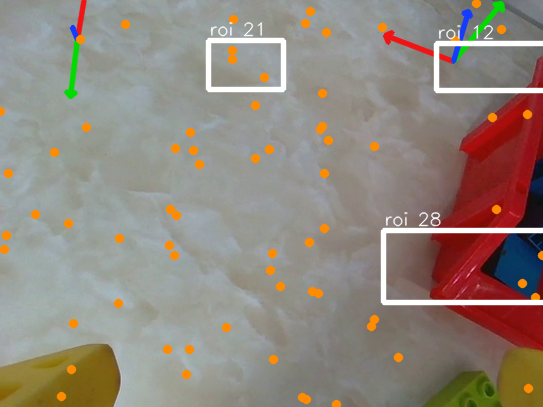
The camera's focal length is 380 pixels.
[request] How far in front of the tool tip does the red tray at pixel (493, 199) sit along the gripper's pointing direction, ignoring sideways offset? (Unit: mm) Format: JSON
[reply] {"value_mm": 130}
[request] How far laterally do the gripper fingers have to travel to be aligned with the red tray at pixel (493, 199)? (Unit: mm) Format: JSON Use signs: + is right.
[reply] {"right_mm": 104}
